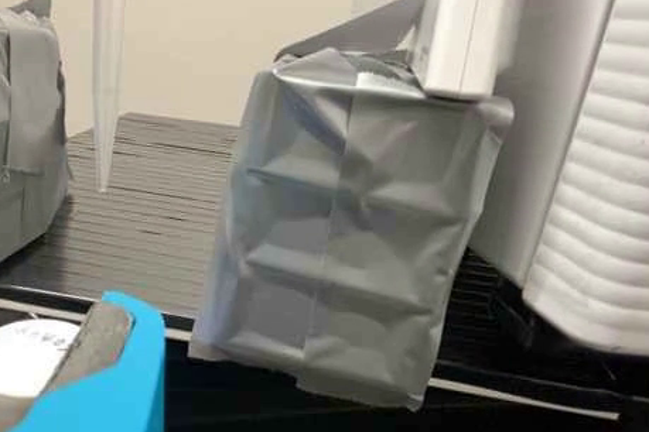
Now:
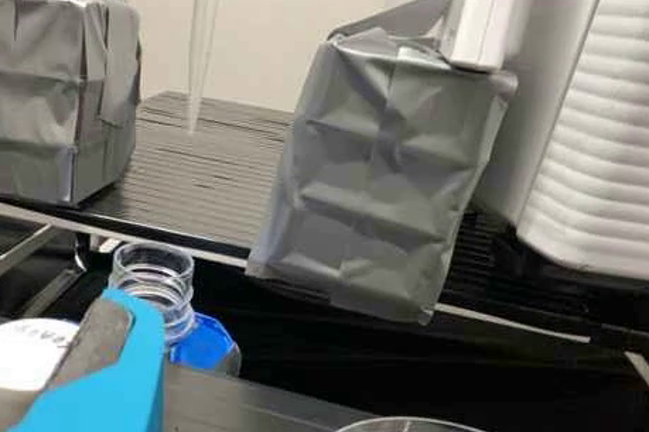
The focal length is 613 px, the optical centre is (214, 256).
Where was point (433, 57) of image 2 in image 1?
[403, 81]
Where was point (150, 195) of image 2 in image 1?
[85, 251]
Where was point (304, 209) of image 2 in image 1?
[253, 278]
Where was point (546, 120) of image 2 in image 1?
[553, 152]
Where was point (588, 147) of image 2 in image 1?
[613, 194]
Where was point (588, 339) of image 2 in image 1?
[617, 415]
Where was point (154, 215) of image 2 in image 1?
[85, 279]
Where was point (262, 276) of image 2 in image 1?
[209, 357]
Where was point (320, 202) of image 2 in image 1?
[272, 269]
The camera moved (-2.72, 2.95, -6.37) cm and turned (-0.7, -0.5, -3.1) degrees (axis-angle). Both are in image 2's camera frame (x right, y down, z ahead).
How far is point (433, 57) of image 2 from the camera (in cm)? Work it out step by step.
Match in image 1: (403, 81)
Lens distortion: small
Corrected for the turn = (403, 81) rotated by (0.7, 0.5, 3.1) degrees = (419, 83)
Parallax in y = 83 − 57 = 26 px
Pixels from centre = 83 − 256 = -173 px
Depth = (focal length × move down − pixels from centre × move ahead) / parallax = (613 × 2.95 − (-173) × (-6.37)) / 26 = (1808.35 − 1102.01) / 26 = 706.34 / 26 = 27.2 cm
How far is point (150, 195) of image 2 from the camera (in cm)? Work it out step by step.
Match in image 1: (85, 251)
Lens distortion: small
Corrected for the turn = (85, 251) rotated by (0.7, 0.5, 3.1) degrees = (91, 237)
Parallax in x = 91 − 150 = -59 px
Pixels from centre = 91 − 214 = -123 px
Depth = (focal length × move right − pixels from centre × move ahead) / parallax = (613 × (-2.72) − (-123) × (-6.37)) / (-59) = (-1667.36 − 783.51) / (-59) = -2450.87 / (-59) = 41.5 cm
